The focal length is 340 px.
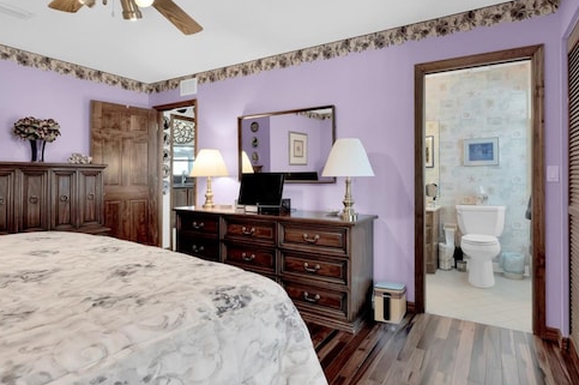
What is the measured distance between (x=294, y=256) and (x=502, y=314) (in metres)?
1.79

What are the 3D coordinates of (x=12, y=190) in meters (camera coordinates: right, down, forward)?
(-2.38, -0.03, 3.10)

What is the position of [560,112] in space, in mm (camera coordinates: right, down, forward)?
(1833, -544, 2152)

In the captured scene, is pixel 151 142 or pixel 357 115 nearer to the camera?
pixel 357 115

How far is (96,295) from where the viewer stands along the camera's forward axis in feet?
3.71

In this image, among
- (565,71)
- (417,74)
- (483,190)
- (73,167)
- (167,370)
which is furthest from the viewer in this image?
(483,190)

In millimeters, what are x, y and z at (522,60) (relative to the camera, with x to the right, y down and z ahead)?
(1701, -964, 2322)

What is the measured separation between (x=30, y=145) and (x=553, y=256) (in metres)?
4.73

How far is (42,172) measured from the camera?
3255 mm

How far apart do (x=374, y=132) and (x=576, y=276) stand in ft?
5.56

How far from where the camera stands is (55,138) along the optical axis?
371cm

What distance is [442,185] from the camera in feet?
14.3

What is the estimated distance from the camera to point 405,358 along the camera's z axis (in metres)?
2.17

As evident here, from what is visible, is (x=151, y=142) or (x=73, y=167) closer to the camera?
(x=73, y=167)

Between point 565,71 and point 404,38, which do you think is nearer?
point 565,71

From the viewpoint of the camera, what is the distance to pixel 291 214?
2978 mm

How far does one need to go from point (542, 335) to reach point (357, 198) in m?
1.64

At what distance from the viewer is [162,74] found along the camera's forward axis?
4189mm

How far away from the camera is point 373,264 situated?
2.94 m

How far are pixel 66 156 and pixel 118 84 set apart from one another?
1.08m

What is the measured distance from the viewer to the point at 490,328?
2.50m

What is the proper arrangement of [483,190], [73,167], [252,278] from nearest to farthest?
1. [252,278]
2. [73,167]
3. [483,190]

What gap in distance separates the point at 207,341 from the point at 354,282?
1.74 metres
